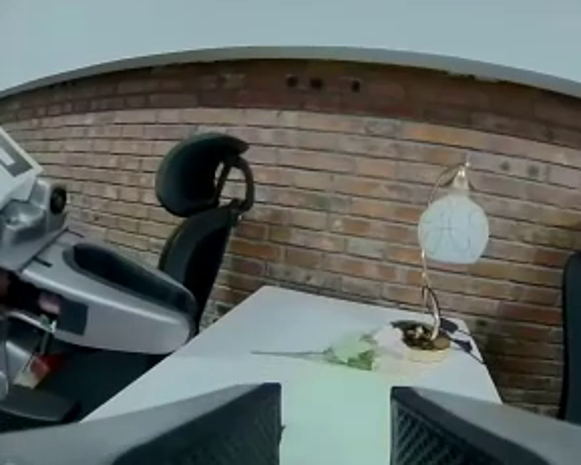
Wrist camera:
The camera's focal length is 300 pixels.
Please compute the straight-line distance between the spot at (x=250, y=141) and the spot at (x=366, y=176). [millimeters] 375 mm
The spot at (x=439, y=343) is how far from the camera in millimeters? 572 mm
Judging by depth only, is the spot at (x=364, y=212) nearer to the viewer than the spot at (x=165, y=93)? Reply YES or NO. YES
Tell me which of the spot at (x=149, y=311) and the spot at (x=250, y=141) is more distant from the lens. the spot at (x=250, y=141)
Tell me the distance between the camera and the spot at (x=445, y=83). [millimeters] 726 mm
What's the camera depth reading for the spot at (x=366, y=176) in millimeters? 832 mm
